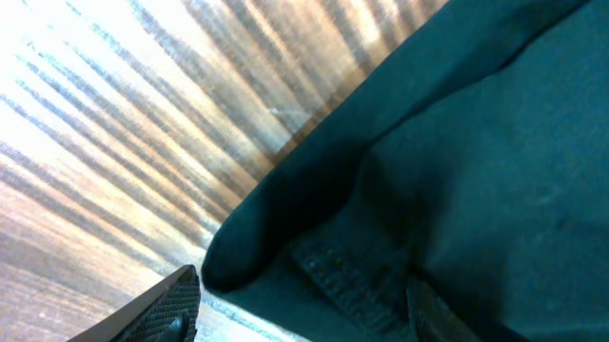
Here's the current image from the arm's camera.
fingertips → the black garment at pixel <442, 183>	50 millimeters
